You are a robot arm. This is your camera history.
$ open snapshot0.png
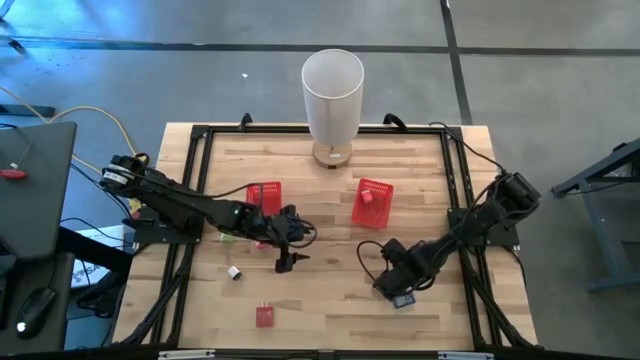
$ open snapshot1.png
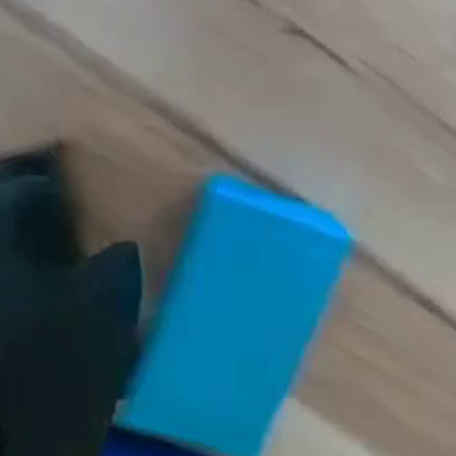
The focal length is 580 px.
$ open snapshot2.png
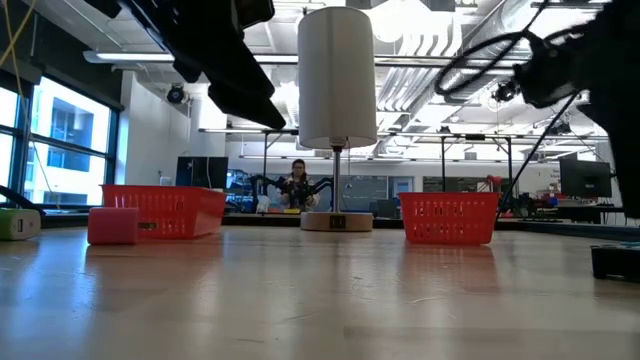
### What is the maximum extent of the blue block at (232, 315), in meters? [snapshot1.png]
Somewhere around 0.064 m.

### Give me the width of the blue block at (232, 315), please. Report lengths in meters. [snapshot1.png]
0.035 m or so.

